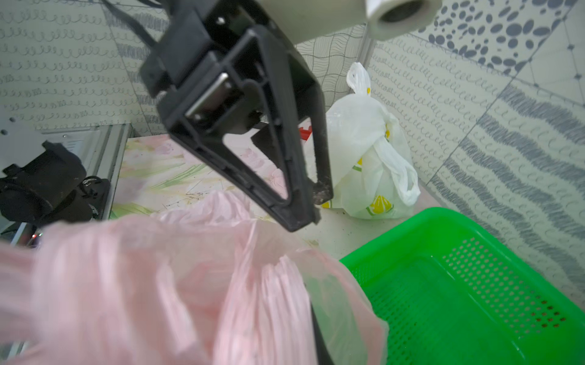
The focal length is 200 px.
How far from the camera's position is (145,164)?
0.483m

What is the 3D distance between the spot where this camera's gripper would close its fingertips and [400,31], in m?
0.137

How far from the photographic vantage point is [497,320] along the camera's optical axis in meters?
0.329

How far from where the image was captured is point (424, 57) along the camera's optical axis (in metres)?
0.517

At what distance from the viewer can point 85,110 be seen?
517mm

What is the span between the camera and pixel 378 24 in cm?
10.5

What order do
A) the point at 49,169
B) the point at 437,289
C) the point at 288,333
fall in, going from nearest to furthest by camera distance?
the point at 288,333 < the point at 49,169 < the point at 437,289

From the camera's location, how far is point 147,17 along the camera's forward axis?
0.443m

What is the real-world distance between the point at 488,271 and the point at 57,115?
3.146 ft

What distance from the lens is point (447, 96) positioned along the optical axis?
483 millimetres

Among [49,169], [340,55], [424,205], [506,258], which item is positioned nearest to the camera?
[49,169]

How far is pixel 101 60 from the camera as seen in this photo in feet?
1.523

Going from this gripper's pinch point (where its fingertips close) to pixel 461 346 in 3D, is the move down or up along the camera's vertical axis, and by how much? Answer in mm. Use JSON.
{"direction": "down", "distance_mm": 186}

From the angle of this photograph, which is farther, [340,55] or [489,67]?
[340,55]

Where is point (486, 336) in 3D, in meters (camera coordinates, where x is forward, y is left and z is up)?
(0.320, -0.308, -0.231)

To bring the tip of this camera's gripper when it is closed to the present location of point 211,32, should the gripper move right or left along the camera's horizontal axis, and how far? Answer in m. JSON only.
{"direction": "left", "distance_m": 0.034}

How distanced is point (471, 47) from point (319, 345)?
1.970 ft

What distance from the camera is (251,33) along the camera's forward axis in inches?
3.07

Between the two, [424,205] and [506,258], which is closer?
[506,258]

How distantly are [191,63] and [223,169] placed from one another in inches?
1.80

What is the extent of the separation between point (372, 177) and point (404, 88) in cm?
36.2

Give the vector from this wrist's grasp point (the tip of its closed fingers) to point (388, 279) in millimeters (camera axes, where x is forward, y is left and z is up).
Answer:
(266, -175, -116)

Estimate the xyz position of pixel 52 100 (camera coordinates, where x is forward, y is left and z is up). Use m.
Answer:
(0.481, 0.560, 0.171)

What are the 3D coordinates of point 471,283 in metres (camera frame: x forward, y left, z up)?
(0.354, -0.315, -0.171)

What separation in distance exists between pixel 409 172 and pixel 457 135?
28.4 cm

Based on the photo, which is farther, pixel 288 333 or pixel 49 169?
pixel 49 169

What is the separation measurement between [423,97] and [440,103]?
0.048m
